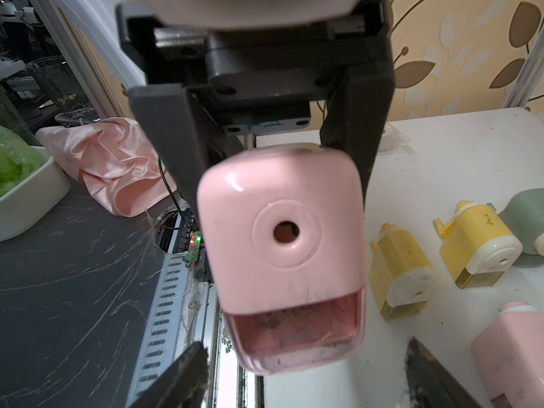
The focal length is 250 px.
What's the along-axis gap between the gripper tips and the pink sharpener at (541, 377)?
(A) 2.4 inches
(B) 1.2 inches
(A)

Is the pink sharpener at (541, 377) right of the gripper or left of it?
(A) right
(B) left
(A)

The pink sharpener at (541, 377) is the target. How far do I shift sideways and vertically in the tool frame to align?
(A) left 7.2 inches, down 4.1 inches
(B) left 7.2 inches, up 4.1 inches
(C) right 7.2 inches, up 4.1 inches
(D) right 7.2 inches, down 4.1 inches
(D)

